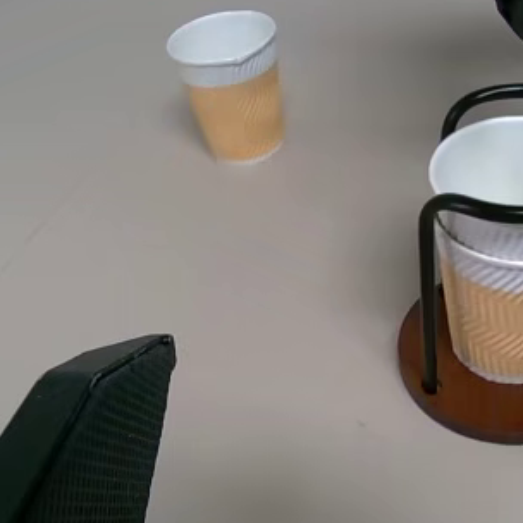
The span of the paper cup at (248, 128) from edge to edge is 59 millimeters.
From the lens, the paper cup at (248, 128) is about 454 millimeters away.
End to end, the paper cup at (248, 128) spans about 99 millimeters.
